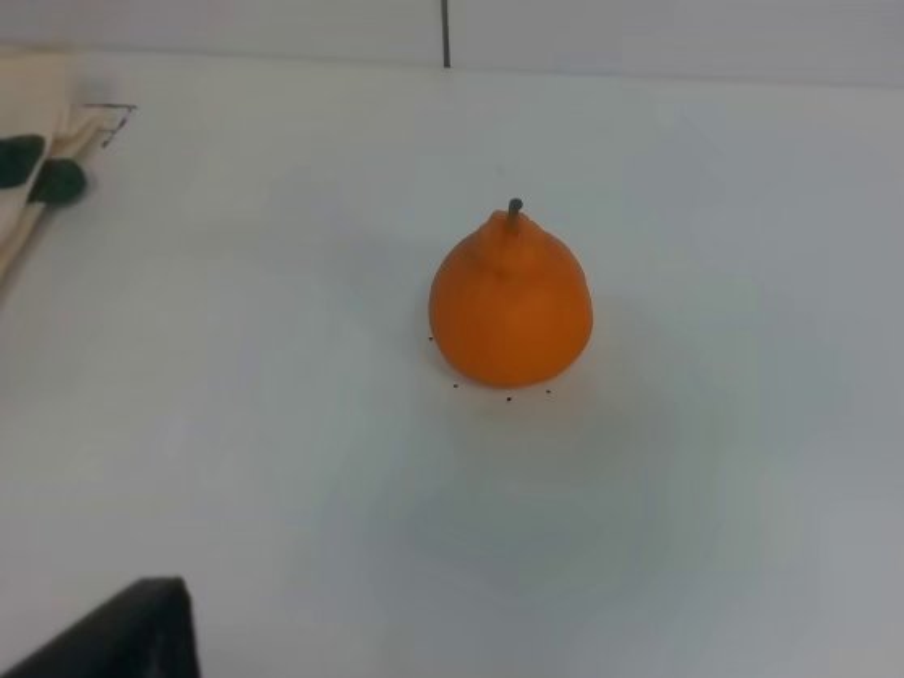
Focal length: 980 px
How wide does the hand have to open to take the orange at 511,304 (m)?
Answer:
0.078 metres
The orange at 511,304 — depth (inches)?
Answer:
17.4 inches
